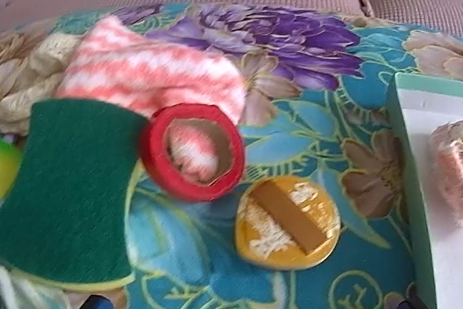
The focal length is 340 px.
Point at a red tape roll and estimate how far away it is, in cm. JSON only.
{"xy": [159, 165], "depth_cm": 15.3}
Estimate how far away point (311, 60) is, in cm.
25.5
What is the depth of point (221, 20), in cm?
30.2
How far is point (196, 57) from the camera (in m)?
0.184
